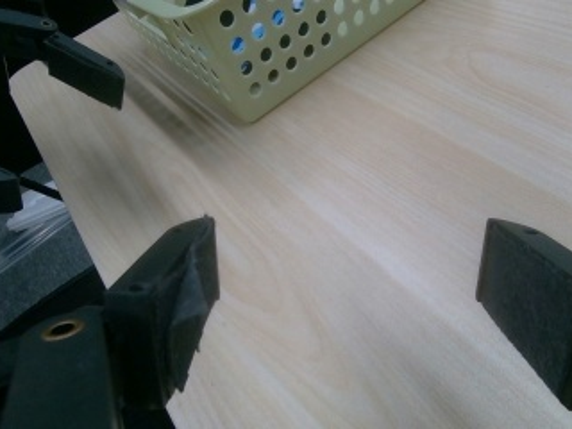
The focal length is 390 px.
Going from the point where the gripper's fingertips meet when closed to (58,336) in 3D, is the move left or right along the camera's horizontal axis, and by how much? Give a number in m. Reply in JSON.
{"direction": "left", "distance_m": 0.053}

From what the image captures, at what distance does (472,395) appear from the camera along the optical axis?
13.6 centimetres

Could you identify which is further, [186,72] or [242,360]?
[186,72]

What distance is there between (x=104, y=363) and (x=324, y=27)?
24.1cm

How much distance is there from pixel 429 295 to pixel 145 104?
0.852ft

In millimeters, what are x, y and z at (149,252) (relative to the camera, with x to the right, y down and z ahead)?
(-28, 8, 82)

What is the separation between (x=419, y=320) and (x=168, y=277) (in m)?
0.118

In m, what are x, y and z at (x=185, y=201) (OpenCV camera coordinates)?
(-0.060, -0.008, 0.239)

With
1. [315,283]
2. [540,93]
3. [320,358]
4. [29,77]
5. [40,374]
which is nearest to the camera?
[40,374]

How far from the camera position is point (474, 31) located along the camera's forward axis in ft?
0.822

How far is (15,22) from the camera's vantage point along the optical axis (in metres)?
0.197

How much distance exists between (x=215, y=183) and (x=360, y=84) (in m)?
0.114

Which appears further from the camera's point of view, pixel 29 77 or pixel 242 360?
pixel 29 77

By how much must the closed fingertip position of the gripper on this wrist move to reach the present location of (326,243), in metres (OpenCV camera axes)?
(0.004, 0.008, 0.080)

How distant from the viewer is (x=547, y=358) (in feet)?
0.236

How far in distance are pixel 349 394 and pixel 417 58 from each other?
0.693 feet

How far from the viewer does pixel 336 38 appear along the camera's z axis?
0.257 m

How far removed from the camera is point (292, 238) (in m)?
0.200

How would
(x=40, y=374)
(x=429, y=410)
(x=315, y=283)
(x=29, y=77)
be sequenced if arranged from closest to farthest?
1. (x=40, y=374)
2. (x=429, y=410)
3. (x=315, y=283)
4. (x=29, y=77)

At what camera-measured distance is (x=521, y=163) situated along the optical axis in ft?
0.603

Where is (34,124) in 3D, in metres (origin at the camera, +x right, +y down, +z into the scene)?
(-0.214, -0.077, 0.346)

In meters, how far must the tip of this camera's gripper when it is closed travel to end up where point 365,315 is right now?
0.068

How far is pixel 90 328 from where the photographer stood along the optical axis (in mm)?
65

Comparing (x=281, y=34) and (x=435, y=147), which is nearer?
(x=435, y=147)

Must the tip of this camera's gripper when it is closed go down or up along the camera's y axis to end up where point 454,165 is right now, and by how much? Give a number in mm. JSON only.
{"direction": "up", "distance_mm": 32}

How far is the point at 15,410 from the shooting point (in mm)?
50

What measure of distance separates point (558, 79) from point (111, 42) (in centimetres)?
39.1
